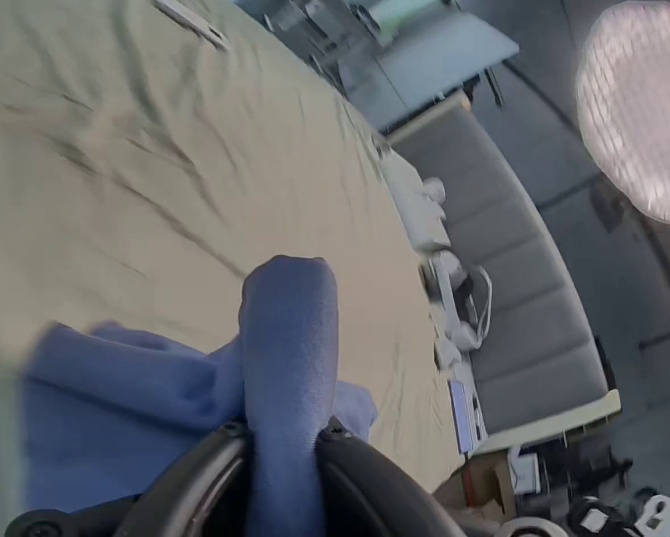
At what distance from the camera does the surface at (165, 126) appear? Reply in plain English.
In this image, the depth of the surface at (165, 126) is roughly 28.0 cm.
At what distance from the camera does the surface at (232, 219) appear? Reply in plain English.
In this image, the depth of the surface at (232, 219) is roughly 30.9 cm.
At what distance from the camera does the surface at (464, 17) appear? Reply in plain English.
In this image, the depth of the surface at (464, 17) is roughly 270.6 cm.
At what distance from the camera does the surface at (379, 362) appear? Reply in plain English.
In this image, the depth of the surface at (379, 362) is roughly 43.0 cm.
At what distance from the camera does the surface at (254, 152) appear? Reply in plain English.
In this image, the depth of the surface at (254, 152) is roughly 39.9 cm.
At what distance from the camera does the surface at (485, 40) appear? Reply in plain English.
In this image, the depth of the surface at (485, 40) is roughly 237.5 cm.
